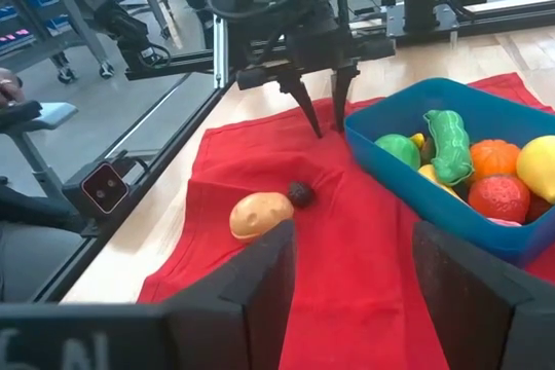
is the small dark bumpy berry left or right of the yellow lemon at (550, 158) in this picture? Format: JSON
=> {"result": "left"}
Does the hand show up to the left of the blue tupperware in the frame? Format: JSON
=> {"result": true}
How do I get the tan potato at (264, 209) to the location of the yellow lemon at (550, 158)? Answer in camera directions: left/right, up/down, forward/back. I need it in centimetres. Positive means left and down and forward. Format: JSON
=> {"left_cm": -21.2, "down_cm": -4.0, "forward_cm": -6.1}
Does a 42 cm forward stroke of the gripper carry the fingertips past the small dark bumpy berry? Format: JSON
=> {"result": true}
Quick check: if the gripper pushes 51 cm straight ahead, do the fingertips stop short of the blue tupperware? Format: JSON
=> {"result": false}
Moving the tan potato toward the blue tupperware: up or down, as seen in the picture? Format: JSON
=> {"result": "up"}
